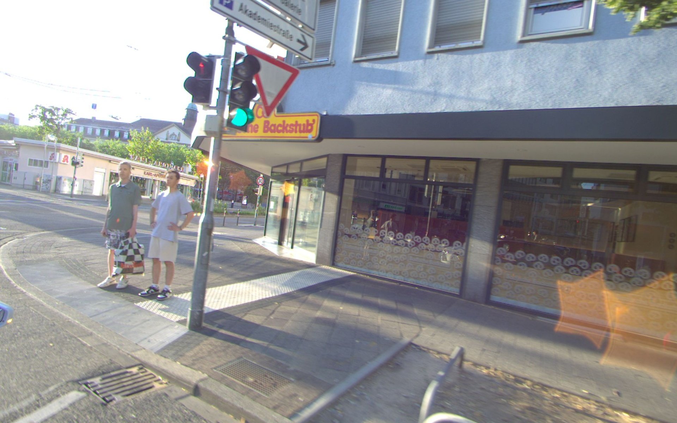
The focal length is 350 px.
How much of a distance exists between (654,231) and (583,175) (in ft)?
8.72

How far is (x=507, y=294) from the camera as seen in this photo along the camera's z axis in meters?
6.58

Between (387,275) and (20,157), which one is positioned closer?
(387,275)

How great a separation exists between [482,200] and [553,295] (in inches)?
81.1

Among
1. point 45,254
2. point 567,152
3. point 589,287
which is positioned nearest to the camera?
point 567,152

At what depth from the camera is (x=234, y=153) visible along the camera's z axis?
432 inches

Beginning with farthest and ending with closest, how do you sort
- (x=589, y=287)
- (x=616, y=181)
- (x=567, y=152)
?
(x=616, y=181), (x=589, y=287), (x=567, y=152)

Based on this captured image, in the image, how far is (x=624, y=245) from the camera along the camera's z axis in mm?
10961

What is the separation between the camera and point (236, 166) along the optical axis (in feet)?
45.4

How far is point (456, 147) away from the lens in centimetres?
605

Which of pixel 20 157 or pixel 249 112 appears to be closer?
pixel 249 112

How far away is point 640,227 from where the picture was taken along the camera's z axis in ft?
30.6

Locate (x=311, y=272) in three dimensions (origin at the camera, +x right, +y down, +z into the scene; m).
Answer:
(-0.62, 1.09, 7.66)

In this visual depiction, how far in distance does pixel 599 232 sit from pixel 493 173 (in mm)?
10926

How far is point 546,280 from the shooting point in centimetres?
629

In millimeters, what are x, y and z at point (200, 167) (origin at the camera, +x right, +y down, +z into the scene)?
(-22130, -8192, 55303)

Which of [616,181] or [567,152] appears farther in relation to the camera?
[616,181]

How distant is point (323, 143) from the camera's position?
24.5ft

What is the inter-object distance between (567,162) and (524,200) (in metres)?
8.85

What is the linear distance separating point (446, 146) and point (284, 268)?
4222 mm

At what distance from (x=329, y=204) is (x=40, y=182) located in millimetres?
29742

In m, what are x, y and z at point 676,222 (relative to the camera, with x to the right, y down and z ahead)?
(8.68, 0.04, 8.97)

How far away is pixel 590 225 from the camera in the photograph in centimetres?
1450
